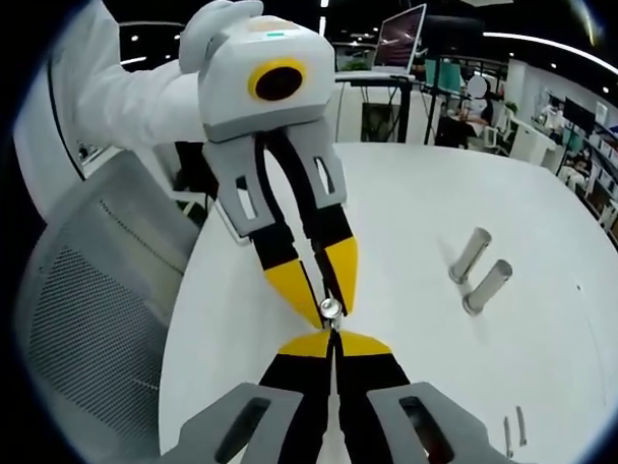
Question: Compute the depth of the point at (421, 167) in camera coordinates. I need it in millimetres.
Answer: About 380 mm.

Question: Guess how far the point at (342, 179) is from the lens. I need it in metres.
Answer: About 0.13 m.

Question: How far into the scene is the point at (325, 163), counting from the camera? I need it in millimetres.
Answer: About 133 mm.

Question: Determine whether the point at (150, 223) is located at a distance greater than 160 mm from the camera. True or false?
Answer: True.

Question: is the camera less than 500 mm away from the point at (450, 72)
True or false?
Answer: False.

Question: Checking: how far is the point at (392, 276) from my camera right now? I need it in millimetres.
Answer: About 207 mm.

